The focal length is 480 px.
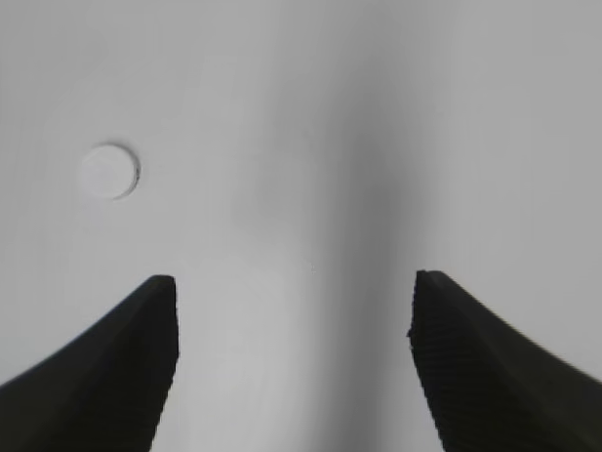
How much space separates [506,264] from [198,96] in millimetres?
259

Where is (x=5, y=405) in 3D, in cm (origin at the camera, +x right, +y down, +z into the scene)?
(-4.2, 2.5, 6.9)

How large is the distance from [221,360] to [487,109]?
0.269 meters

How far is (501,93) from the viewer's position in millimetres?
352

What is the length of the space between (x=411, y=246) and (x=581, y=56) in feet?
0.619

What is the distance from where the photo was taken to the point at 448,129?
13.89 inches

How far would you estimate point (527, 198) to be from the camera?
13.97 inches

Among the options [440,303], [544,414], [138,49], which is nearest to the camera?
[544,414]

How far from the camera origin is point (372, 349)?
35.7cm

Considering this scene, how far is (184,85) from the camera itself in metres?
0.350

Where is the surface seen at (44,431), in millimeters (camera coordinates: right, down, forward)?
(-33, 26, 63)

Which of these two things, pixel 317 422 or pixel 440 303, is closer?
pixel 440 303

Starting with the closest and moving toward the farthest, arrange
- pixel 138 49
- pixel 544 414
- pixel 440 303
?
1. pixel 544 414
2. pixel 440 303
3. pixel 138 49

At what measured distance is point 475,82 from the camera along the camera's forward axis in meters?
0.352

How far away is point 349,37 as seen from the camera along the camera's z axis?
0.350 meters

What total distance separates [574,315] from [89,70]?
0.399 m

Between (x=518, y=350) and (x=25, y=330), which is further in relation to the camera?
(x=25, y=330)

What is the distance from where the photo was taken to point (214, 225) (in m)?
0.353

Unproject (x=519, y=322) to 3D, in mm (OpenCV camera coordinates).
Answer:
(161, 71, 357)

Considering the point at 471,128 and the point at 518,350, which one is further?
the point at 471,128

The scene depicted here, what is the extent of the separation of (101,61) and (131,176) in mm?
87

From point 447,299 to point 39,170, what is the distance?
0.339 m

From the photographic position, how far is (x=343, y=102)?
352mm
